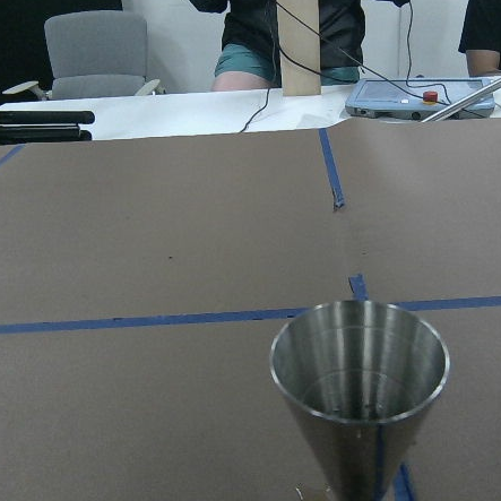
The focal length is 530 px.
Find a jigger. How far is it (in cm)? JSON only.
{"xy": [360, 368], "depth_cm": 16.8}
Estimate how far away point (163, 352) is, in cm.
32.4
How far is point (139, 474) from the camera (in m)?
0.25
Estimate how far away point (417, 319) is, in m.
0.15
